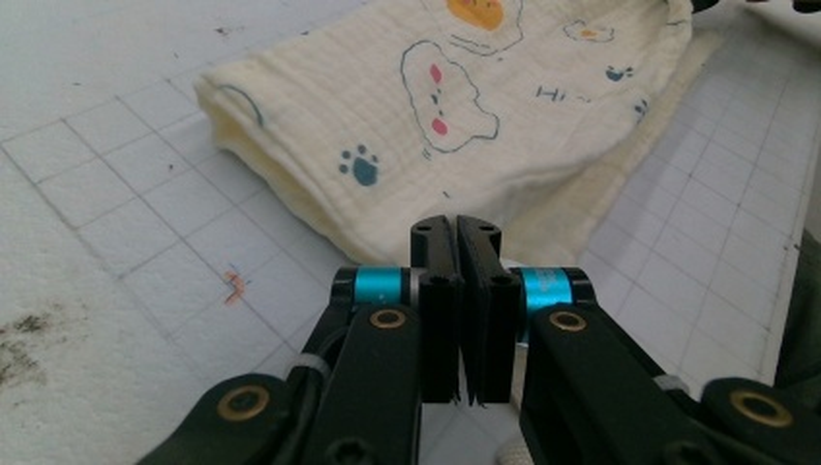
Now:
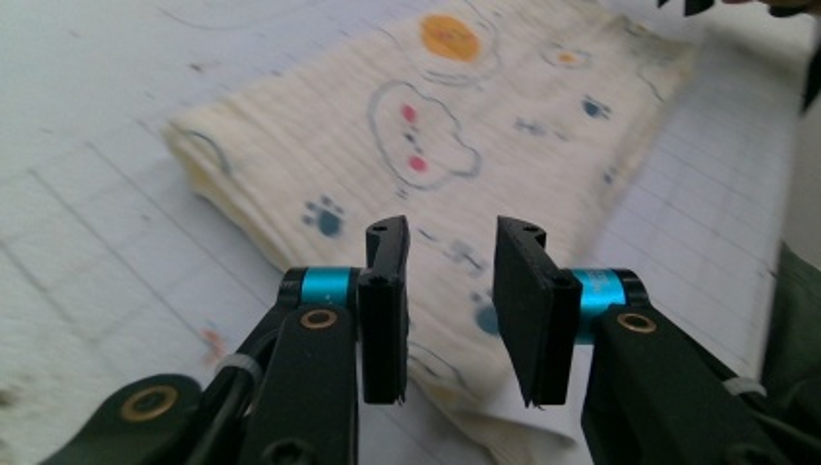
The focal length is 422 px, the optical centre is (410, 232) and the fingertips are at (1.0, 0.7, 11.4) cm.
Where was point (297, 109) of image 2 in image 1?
[327, 64]
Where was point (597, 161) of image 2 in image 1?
[613, 131]
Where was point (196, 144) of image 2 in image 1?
[230, 97]
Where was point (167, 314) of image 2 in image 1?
[190, 256]
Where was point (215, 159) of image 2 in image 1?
[249, 111]
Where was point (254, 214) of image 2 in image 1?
[289, 163]
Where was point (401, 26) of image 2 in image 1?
out of view
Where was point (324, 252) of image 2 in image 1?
[360, 201]
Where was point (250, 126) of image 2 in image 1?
[282, 80]
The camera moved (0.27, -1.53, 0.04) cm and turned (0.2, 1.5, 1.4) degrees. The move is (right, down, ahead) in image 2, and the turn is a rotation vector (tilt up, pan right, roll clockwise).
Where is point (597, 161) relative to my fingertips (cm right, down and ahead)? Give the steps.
Same point in image 1: (613, 131)
Lens distortion: small
Without the rotation = (613, 131) rotated by (-0.2, -1.5, -1.4) degrees = (597, 129)
Shift in y = 129 - 161 = -32 px
Pixels from centre = 129 - 232 = -103 px
Depth = (focal length * move down - pixels from centre * move ahead) / shift = (422 * (-1.53) - (-103) * 0.04) / (-32) = (-645.66 - (-4.12)) / (-32) = -641.54 / (-32) = 20.0 cm
Right of the camera = (x - centre x) * depth / focal length = (597 - 410) * 20.0 / 422 = 8.9 cm
Down from the camera = (y - centre y) * depth / focal length = (161 - 232) * 20.0 / 422 = -3.4 cm
From the fingertips = (right, down, depth) - fingertips = (8.9, -3.4, 20.0) - (1.0, 0.7, 11.4) = (7.9, -4.1, 8.6) cm
Is that point where the fingertips would close? no
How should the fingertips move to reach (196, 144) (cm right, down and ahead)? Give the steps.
Same point in image 1: (230, 97)
Lens distortion: small
Without the rotation = (230, 97) rotated by (-0.2, -1.5, -1.4) degrees = (214, 102)
Shift in y = 102 - 144 = -42 px
Pixels from centre = 102 - 232 = -130 px
Depth = (focal length * move down - pixels from centre * move ahead) / shift = (422 * (-1.53) - (-130) * 0.04) / (-42) = (-645.66 - (-5.2)) / (-42) = -640.46 / (-42) = 15.2 cm
Right of the camera = (x - centre x) * depth / focal length = (196 - 410) * 15.2 / 422 = -7.7 cm
Down from the camera = (y - centre y) * depth / focal length = (144 - 232) * 15.2 / 422 = -3.2 cm
From the fingertips = (right, down, depth) - fingertips = (-7.7, -3.2, 15.2) - (1.0, 0.7, 11.4) = (-8.7, -3.9, 3.8) cm
Is that point where the fingertips would close? no
